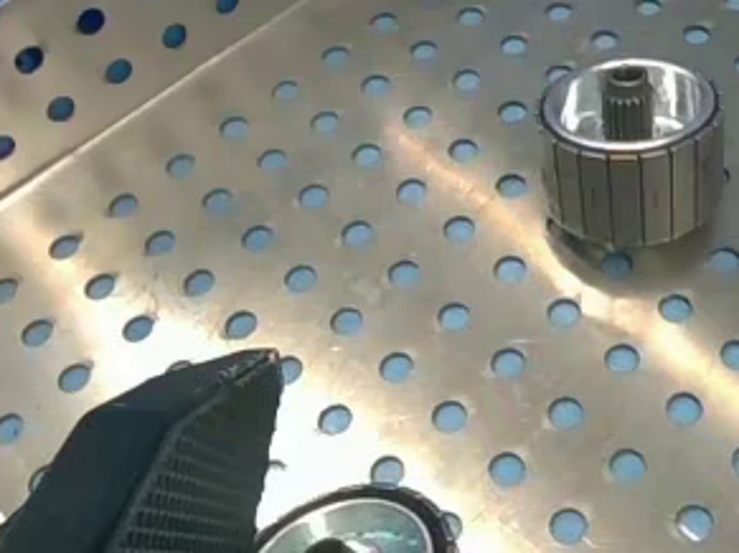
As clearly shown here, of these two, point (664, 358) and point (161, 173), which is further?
point (161, 173)

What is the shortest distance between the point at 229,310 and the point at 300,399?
0.03 m

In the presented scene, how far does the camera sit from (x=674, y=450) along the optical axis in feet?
0.60

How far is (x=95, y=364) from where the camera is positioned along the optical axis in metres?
0.22

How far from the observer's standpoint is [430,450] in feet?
0.64

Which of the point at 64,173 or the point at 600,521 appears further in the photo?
the point at 64,173

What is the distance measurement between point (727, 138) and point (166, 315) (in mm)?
131

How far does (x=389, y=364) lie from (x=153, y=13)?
4.07 inches

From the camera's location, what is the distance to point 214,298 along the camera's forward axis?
0.22m

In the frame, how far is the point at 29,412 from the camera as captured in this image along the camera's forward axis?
214mm

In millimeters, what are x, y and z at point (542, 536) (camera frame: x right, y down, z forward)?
(31, 47, 180)

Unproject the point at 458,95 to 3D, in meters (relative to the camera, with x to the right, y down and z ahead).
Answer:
(0.022, -0.044, 0.243)

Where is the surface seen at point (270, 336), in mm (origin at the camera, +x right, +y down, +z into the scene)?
(-20, 12, 214)

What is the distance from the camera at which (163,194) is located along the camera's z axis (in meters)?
0.24

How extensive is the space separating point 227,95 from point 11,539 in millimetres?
196

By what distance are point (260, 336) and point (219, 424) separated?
126mm

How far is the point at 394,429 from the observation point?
19.8 centimetres

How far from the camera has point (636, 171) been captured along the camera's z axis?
191 millimetres

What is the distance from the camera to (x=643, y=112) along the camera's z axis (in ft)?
0.65

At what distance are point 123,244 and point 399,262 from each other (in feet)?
0.21
